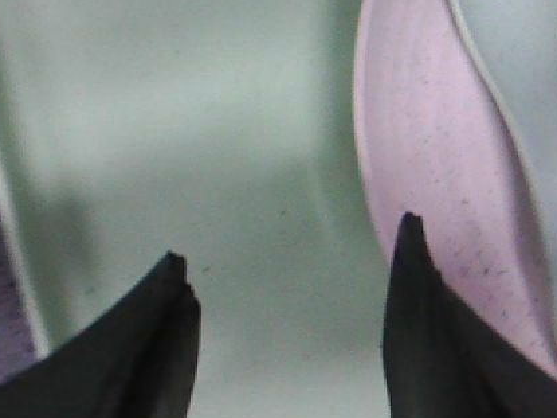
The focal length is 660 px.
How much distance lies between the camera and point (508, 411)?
7.5 cm

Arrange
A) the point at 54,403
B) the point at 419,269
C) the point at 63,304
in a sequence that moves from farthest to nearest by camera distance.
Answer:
the point at 63,304
the point at 419,269
the point at 54,403

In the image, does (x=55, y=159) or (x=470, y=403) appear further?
(x=55, y=159)

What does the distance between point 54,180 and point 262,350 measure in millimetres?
69

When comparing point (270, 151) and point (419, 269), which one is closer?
point (419, 269)

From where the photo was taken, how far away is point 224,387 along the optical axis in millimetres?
179

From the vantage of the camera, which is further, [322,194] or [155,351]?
[322,194]

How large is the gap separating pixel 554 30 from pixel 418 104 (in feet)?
0.153

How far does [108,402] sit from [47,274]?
0.098 meters

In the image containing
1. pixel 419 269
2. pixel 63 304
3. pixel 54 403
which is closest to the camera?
pixel 54 403

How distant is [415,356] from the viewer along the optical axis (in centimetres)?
10.8

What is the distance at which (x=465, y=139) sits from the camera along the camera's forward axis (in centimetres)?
18.5

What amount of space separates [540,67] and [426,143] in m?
0.041

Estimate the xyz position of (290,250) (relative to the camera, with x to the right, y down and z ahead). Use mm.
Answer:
(3, 11, 180)

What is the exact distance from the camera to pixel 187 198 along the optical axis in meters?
0.176

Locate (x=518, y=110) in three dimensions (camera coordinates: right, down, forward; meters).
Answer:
(0.069, -0.028, 0.185)

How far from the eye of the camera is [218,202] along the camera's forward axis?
177 millimetres

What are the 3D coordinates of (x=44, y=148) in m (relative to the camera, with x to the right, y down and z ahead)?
(-0.059, -0.015, 0.169)

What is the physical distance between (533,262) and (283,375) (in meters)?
0.077

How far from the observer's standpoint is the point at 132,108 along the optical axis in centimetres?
17.3

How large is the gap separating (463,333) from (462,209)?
0.097 m

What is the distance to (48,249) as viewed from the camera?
0.169m

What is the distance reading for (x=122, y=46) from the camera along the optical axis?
17.2 cm
